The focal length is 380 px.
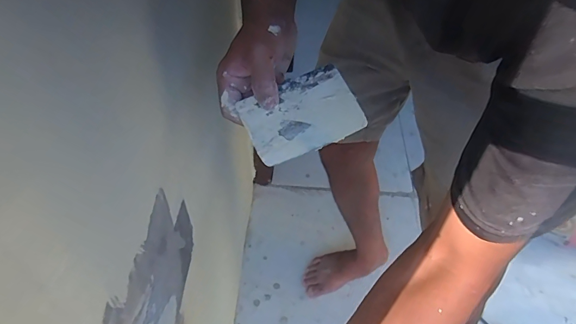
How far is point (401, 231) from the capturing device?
1145 millimetres

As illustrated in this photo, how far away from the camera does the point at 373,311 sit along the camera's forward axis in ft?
1.230

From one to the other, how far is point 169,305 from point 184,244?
7.9 centimetres

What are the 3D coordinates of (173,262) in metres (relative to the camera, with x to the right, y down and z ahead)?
(-0.135, 0.119, 0.452)

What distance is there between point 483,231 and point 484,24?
0.150 metres

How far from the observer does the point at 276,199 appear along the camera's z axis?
117.4cm

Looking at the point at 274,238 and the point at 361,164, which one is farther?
the point at 274,238

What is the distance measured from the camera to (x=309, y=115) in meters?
0.404

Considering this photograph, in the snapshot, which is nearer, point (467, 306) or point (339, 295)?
point (467, 306)

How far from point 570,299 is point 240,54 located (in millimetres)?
1093

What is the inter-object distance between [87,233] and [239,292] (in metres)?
0.771

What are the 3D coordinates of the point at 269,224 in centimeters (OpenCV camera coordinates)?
(-5.5, 18.1, 112.0)

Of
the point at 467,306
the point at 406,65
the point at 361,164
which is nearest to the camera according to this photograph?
the point at 467,306

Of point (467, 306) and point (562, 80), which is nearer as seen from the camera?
point (562, 80)

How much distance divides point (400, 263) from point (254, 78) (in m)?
0.238

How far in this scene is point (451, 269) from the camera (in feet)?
1.134

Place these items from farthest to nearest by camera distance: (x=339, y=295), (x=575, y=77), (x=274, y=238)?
(x=274, y=238) > (x=339, y=295) > (x=575, y=77)

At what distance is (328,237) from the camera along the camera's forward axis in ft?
3.578

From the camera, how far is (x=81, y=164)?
249 millimetres

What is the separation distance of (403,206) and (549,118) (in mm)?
1010

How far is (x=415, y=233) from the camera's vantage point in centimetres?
112.8

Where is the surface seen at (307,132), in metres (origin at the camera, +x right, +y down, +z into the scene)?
(0.021, -0.030, 0.398)

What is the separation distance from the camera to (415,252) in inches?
14.95
